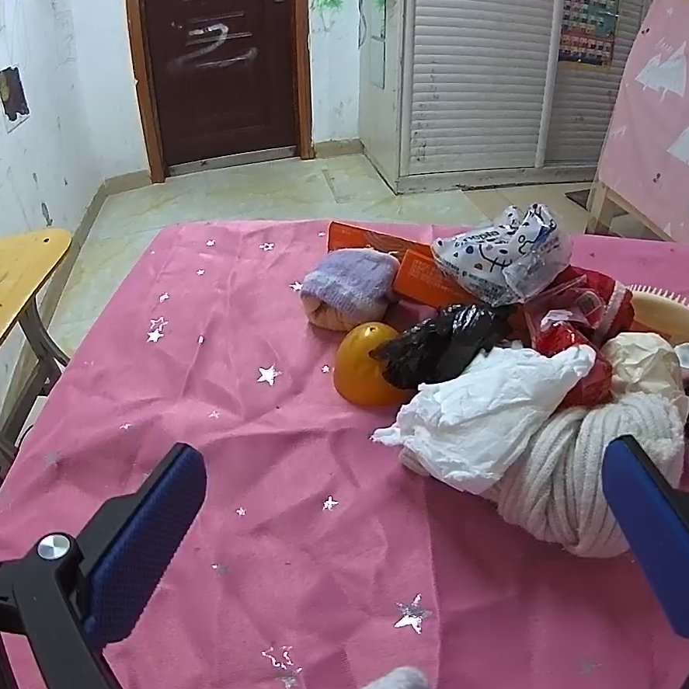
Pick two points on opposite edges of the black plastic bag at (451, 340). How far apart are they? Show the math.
Physical span ≈ 6.6 cm
Edges: (386, 380), (509, 306)
Apparent span = √((509 - 386)² + (380 - 306)²) = 144 px
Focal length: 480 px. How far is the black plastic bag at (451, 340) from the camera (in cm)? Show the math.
Depth = focal length · physical span / apparent span = 480 · 6.6 / 144 = 22.0 cm
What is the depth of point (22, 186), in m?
1.244
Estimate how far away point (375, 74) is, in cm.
204.8
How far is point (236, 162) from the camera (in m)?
2.418
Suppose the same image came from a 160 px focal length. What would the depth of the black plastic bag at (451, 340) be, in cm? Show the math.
Depth = focal length · physical span / apparent span = 160 · 6.6 / 144 = 7.3 cm
